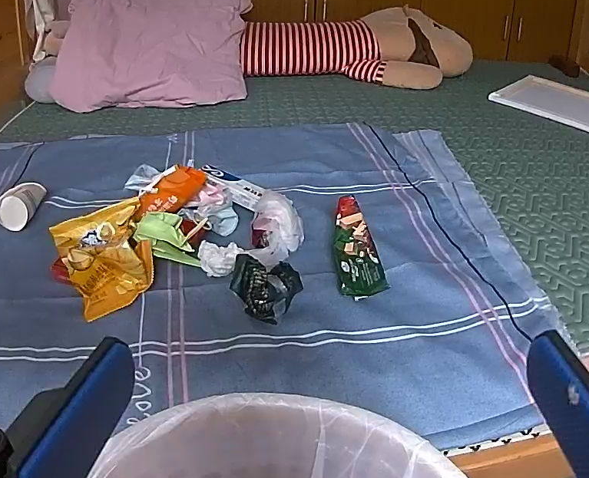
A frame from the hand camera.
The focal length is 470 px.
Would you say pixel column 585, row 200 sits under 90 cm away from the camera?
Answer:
yes
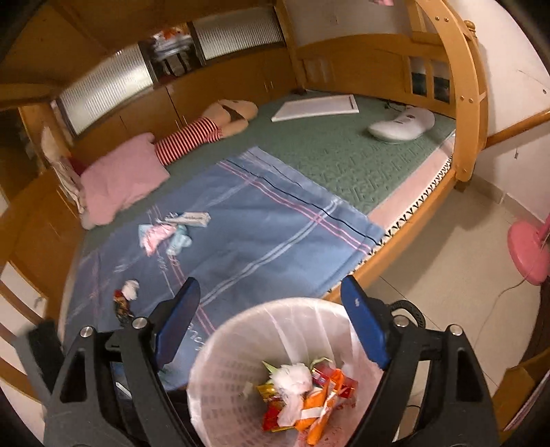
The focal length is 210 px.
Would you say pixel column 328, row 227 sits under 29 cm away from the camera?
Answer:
no
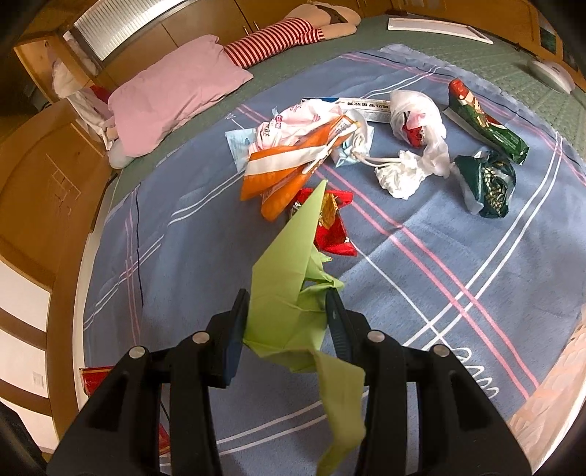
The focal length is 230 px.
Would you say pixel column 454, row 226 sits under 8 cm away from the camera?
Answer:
no
